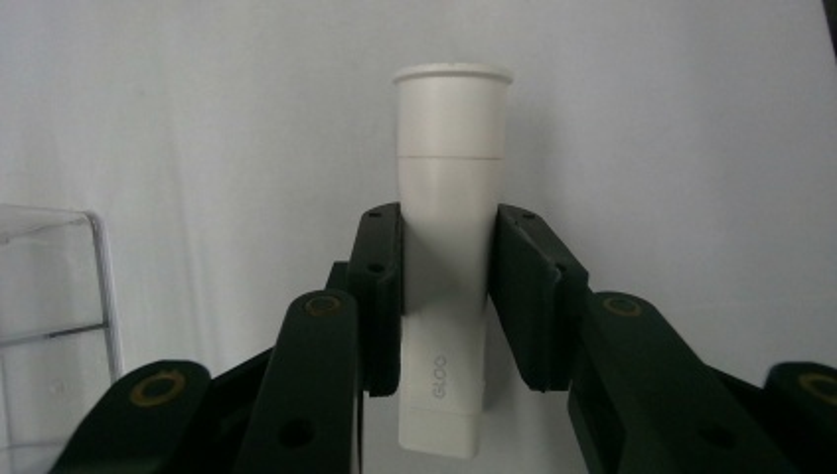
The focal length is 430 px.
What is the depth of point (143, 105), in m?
0.15
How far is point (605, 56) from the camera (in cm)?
11.7
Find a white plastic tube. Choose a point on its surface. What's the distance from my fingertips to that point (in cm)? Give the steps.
Where the fingertips would meet: pixel (456, 244), depth ~ 11.2 cm
White plastic tube: pixel (451, 93), depth ~ 8.7 cm
Forward = object depth - fingertip depth = 8.7 - 11.2 = -2.5 cm
Right of the fingertips ~ -0.3 cm
Down from the fingertips ~ -3.1 cm
Distance = sqrt(forward**2 + right**2 + down**2) = sqrt((-2.5)**2 + (-0.3)**2 + (-3.1)**2) = 4.0 cm
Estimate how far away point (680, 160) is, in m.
0.11
